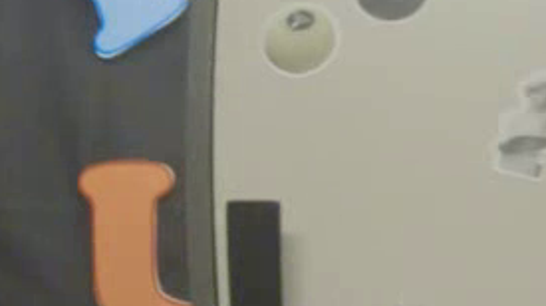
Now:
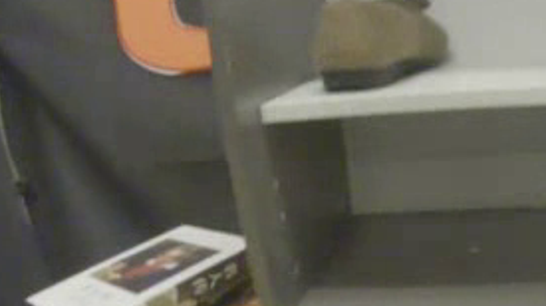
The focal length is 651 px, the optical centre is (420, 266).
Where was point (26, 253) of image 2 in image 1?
out of view
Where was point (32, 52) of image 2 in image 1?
[0, 281]
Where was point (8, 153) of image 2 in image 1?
out of view
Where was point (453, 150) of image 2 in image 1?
out of view
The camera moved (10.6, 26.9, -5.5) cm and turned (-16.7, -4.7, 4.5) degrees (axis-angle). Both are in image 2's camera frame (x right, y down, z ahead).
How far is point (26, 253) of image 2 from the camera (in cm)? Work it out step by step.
Match in image 1: out of view, so can't triangulate
Depth ≈ 113.7 cm
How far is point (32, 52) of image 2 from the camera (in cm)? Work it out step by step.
Match in image 1: (0, 281)
Lens distortion: too large to triangulate
Depth ≈ 101.8 cm
